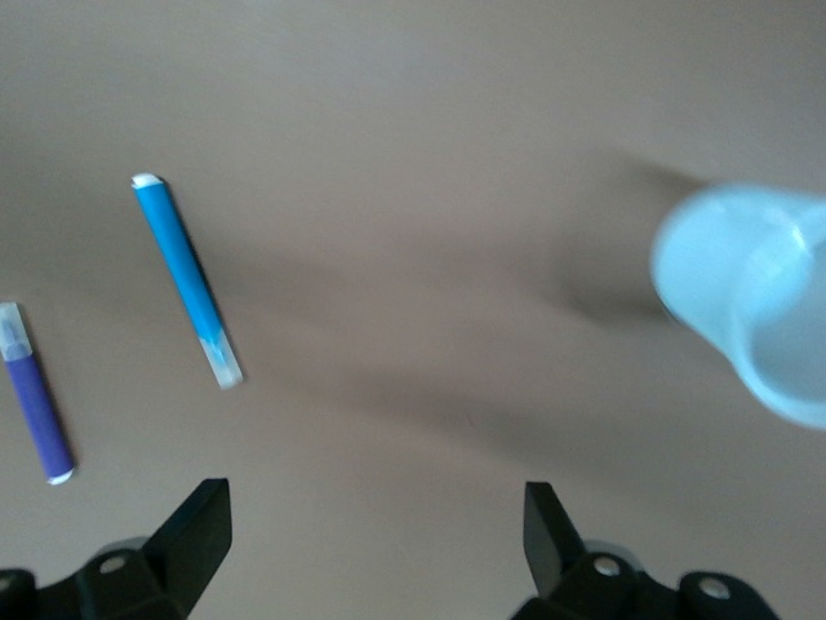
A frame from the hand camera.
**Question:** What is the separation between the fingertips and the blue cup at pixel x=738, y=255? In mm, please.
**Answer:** Around 168 millimeters, I'd say.

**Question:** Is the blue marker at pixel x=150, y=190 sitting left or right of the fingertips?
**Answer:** I'm going with left.

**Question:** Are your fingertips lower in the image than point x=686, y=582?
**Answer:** No.

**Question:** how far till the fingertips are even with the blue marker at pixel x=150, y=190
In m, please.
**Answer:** The blue marker at pixel x=150, y=190: 0.13 meters.

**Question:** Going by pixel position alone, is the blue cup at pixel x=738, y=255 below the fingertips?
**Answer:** No.

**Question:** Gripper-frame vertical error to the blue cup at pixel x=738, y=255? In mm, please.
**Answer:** Move 78 millimeters up.

